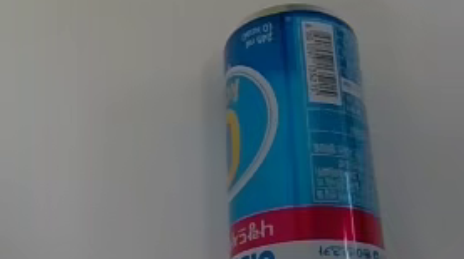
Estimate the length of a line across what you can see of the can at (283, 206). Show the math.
True span ~ 5.0 cm
Endpoints: (230, 209), (377, 202)
Span in the image = sqrt((377 - 230)**2 + (209 - 202)**2) = 147 px
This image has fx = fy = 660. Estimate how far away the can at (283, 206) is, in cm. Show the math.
Depth = focal length * true span / span in the image = 660 * 5.0 / 147 = 22.4 cm
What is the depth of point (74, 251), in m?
0.256
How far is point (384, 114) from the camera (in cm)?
27.5
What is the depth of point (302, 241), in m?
0.206
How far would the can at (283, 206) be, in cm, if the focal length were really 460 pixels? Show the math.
Depth = focal length * true span / span in the image = 460 * 5.0 / 147 = 15.6 cm
